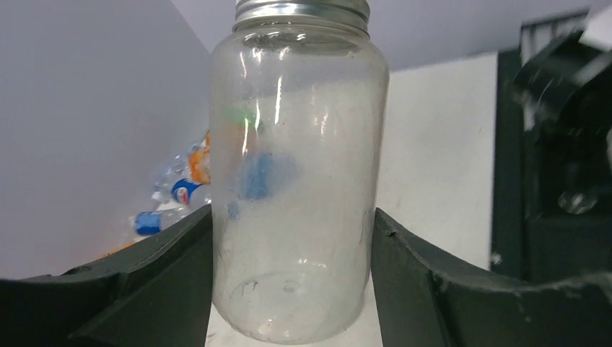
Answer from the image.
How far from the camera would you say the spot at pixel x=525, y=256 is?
34.2 cm.
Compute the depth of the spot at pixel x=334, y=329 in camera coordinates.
10.9 cm.
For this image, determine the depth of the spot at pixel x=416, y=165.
48.7 cm.
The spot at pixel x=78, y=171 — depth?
61.4 cm.
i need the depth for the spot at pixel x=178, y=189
65.1 cm.
